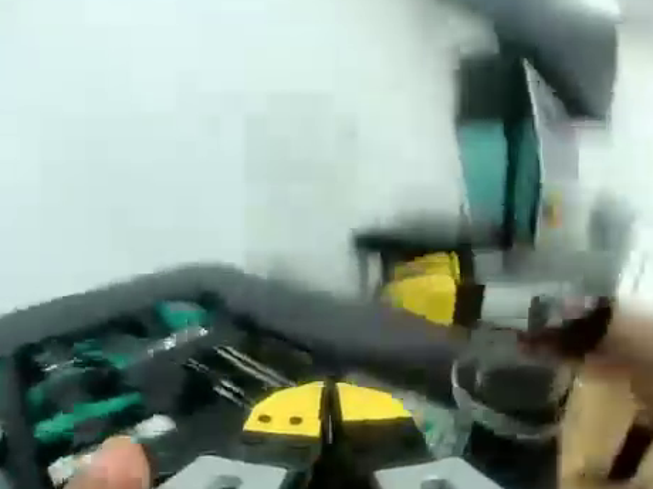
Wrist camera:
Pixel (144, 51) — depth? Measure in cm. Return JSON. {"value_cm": 41.0}
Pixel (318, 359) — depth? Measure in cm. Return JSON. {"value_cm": 29.7}
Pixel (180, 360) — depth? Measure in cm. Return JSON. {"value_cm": 26.0}
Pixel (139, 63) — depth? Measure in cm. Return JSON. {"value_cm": 41.2}
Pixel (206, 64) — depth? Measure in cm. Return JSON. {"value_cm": 52.3}
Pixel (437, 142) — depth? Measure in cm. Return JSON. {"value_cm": 143.6}
